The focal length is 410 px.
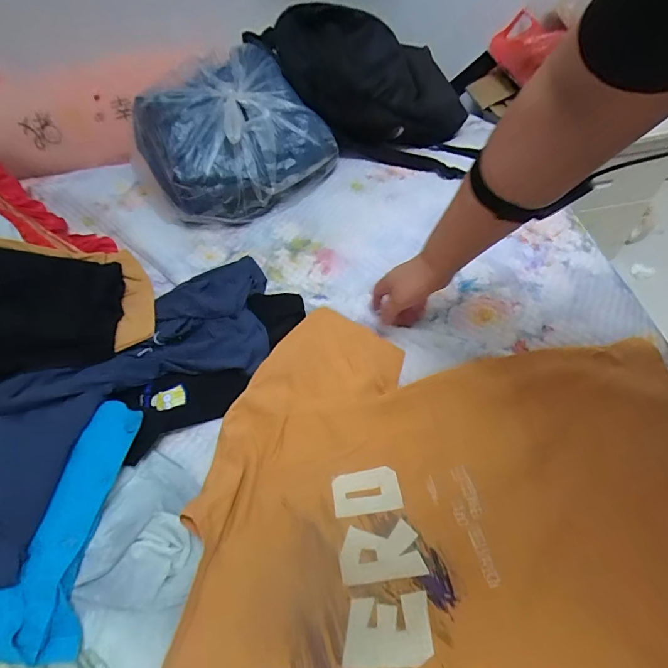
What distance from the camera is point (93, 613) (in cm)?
46.4

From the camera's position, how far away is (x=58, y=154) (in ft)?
3.93

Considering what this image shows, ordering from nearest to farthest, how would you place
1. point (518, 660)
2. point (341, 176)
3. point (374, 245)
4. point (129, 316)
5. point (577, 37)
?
point (577, 37), point (518, 660), point (129, 316), point (374, 245), point (341, 176)

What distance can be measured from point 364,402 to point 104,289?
57.0cm

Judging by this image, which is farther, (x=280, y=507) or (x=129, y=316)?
(x=129, y=316)

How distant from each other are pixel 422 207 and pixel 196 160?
1.525 feet

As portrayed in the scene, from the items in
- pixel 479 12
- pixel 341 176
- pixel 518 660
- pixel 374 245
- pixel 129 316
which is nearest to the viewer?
pixel 518 660

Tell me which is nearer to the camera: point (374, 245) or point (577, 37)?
point (577, 37)

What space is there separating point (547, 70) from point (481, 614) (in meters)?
0.54

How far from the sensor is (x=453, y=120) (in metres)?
1.02

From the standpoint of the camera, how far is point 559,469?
0.56m

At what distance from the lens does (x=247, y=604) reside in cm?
43.9

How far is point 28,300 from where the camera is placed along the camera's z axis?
74.2 centimetres

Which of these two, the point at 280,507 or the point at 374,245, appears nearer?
the point at 280,507

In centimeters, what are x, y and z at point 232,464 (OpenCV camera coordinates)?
(-13.6, 17.5, 55.0)

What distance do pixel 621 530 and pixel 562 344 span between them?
263 mm

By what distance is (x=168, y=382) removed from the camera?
24.65 inches

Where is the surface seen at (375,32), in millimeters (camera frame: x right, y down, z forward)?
(98, -720, 979)

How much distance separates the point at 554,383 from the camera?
598mm

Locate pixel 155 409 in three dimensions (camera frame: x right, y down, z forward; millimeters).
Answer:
(-266, 112, 609)

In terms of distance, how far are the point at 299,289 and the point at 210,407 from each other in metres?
0.28

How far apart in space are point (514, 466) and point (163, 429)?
492 mm

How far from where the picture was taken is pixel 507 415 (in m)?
0.58
